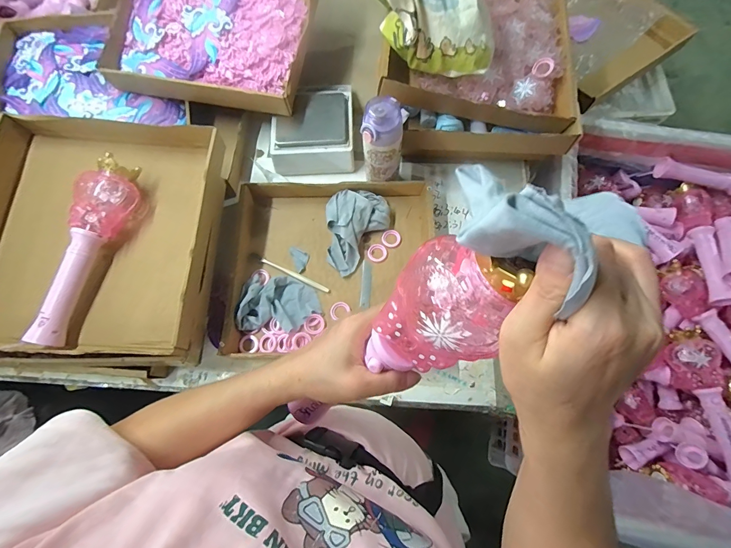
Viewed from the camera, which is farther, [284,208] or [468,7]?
[284,208]

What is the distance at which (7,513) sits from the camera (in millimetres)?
208

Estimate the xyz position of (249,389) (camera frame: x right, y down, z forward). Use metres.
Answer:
(-0.106, 0.105, 0.321)

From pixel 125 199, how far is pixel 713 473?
1239 millimetres

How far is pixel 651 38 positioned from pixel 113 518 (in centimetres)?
146.5

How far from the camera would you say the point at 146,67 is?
738mm

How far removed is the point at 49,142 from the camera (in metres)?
0.65

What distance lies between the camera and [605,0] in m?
1.06

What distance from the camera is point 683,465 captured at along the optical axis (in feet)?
2.37

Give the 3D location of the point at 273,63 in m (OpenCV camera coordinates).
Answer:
(-0.197, -0.452, 0.756)

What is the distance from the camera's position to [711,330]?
79.8 centimetres

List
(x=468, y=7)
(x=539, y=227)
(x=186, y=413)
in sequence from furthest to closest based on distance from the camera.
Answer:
(x=468, y=7) > (x=186, y=413) > (x=539, y=227)

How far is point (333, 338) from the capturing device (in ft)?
1.01

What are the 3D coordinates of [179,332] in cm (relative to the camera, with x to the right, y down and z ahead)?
(-27.6, 8.6, 52.1)

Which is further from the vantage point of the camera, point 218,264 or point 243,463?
point 218,264

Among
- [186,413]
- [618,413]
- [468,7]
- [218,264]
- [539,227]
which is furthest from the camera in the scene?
[618,413]

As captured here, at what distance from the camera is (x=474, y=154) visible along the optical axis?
0.71 meters

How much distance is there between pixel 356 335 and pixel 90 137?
0.70m

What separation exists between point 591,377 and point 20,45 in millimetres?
1186

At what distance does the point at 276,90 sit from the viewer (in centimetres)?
74.9

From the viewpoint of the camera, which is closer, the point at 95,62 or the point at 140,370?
the point at 140,370

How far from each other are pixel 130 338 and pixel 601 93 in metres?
1.18

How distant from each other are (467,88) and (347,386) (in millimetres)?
614
